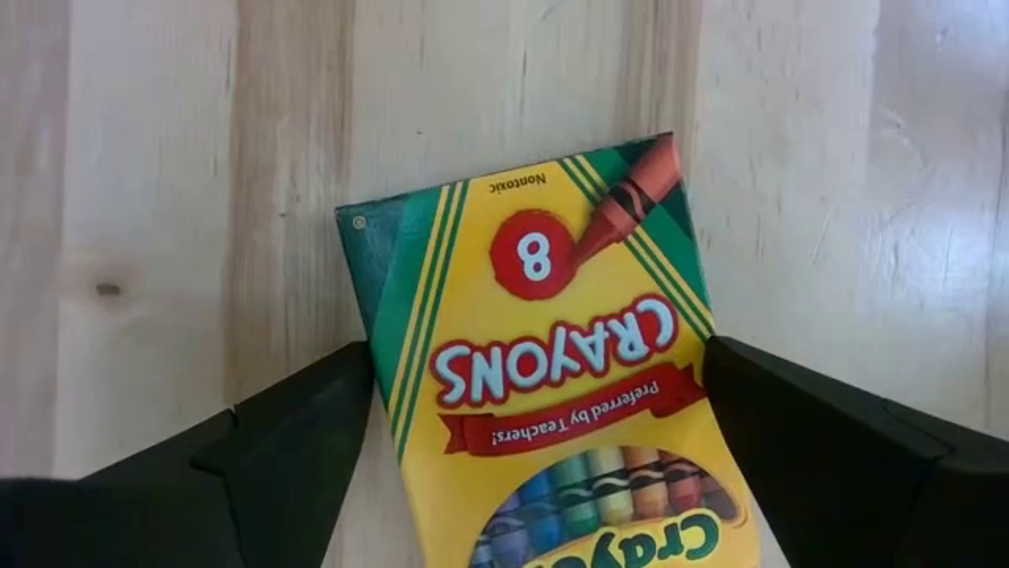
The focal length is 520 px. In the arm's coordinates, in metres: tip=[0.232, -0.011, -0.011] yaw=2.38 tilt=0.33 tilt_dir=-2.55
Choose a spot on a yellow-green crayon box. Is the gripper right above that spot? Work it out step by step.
Yellow-green crayon box: at (569, 466)
Where the gripper would land: (551, 368)
Gap right in the picture: about 0.002 m
Gap up in the picture: about -0.017 m
Picture right, in the arm's axes = (cos(yaw), sin(yaw)) = (cos(2.38), sin(2.38)) = (-0.724, 0.690)
Picture up, in the arm's axes = (-sin(yaw), cos(yaw)) = (-0.690, -0.724)
Move = gap right * picture right + gap up * picture up = 0.002 * (-0.724, 0.690) + (-0.017) * (-0.690, -0.724) = (0.010, 0.014) m
Goal = tip + move = (0.232, -0.011) + (0.010, 0.014) = (0.242, 0.003) m
Distance to move = sqrt(0.010^2 + 0.014^2) = 0.017 m
Lined up (within 0.02 m)? 0.017 < 0.02, so yes
